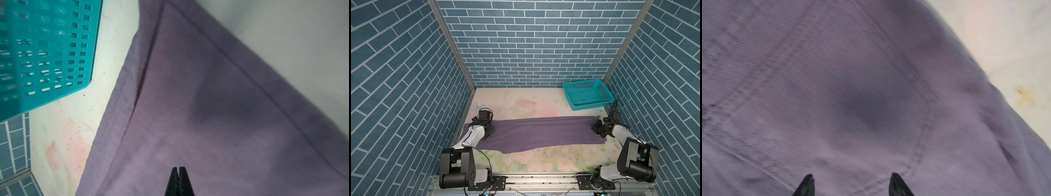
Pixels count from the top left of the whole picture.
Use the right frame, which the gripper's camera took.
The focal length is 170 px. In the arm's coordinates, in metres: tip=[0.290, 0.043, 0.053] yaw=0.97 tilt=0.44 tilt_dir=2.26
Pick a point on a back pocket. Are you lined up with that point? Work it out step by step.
Back pocket: pixel (838, 89)
Spot straight below the gripper: (846, 142)
Gap right in the picture ≈ -0.006 m
Gap up in the picture ≈ 0.039 m
Picture right, in the arm's axes = (cos(yaw), sin(yaw)) = (cos(0.97), sin(0.97)) = (0.565, 0.825)
Picture up, in the arm's axes = (-sin(yaw), cos(yaw)) = (-0.825, 0.565)
Move = gap right × picture right + gap up × picture up = -0.006 × (0.565, 0.825) + 0.039 × (-0.825, 0.565) = (-0.036, 0.017) m
Target = tip + move = (0.290, 0.043) + (-0.036, 0.017) = (0.254, 0.060) m
Length of the move = √((-0.036)² + 0.017²) = 0.040 m
Lined up (within 0.02 m)? 0.040 ≥ 0.02, so no
